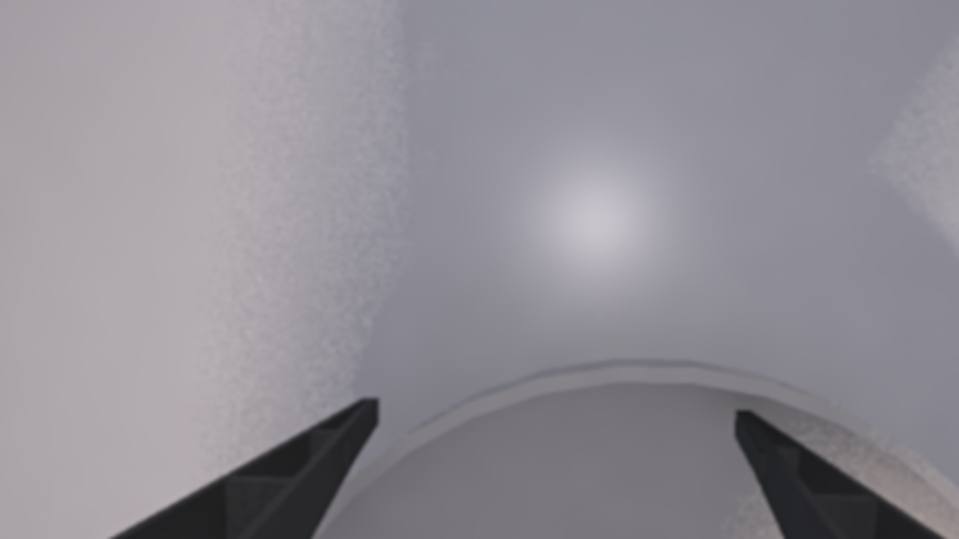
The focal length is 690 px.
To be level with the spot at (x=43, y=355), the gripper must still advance 2.8 centimeters.
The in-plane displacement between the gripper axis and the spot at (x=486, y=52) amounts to 1.8 centimeters to the left and 8.3 centimeters up.
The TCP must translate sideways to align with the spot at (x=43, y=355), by 13.5 centimeters to the left.
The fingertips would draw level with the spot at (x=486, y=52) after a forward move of 2.6 centimeters.
